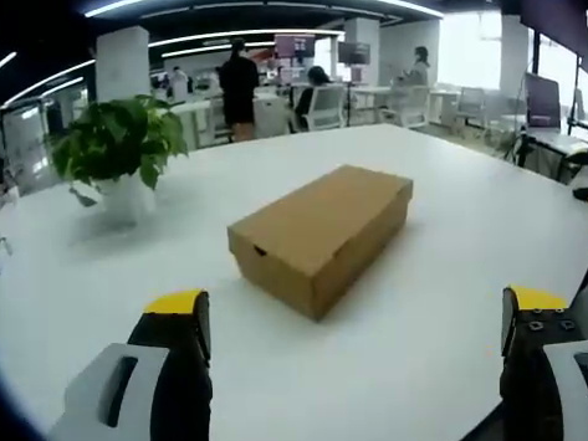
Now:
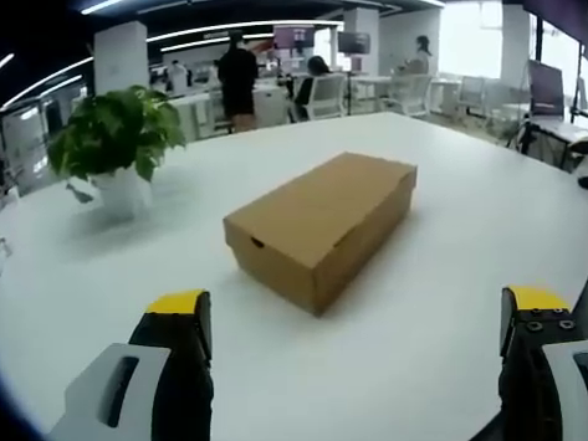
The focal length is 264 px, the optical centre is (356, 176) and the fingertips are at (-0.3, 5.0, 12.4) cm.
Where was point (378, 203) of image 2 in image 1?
[376, 214]
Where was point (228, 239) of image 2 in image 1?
[231, 246]
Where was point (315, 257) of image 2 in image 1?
[314, 265]
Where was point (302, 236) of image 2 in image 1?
[302, 244]
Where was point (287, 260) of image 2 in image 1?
[288, 268]
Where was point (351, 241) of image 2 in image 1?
[349, 250]
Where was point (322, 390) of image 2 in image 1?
[321, 391]
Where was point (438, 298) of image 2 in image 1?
[433, 305]
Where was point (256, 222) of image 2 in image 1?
[258, 231]
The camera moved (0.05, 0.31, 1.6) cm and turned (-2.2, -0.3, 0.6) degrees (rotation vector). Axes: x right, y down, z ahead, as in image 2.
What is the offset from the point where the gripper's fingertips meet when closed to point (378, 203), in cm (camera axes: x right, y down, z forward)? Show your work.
Match in image 1: (376, 214)
Lens distortion: small
Corrected for the turn = (376, 214) rotated by (2.2, 0.3, -0.6) degrees = (378, 204)
Disparity in y = 204 − 203 = 1 px, too small to triangulate
Depth ≈ 35.4 cm
Right of the camera = (x − centre x) × depth / focal length = (378 − 356) × 35.4 / 264 = 2.9 cm
Down from the camera = (y − centre y) × depth / focal length = (203 − 176) × 35.4 / 264 = 3.6 cm
Offset = (right, down, depth) − fingertips = (2.9, 3.6, 35.4) − (-0.3, 5.0, 12.4) = (3.2, -1.4, 23.0) cm
Between the fingers? no
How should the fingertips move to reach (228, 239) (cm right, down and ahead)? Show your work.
Match in image 1: (231, 246)
Lens distortion: too large to triangulate
Depth ≈ 32.2 cm
Right of the camera ≈ -17.6 cm
Down from the camera ≈ 8.5 cm
Offset = (right, down, depth) − fingertips = (-17.6, 8.5, 32.2) − (-0.3, 5.0, 12.4) = (-17.3, 3.5, 19.8) cm
Between the fingers? no
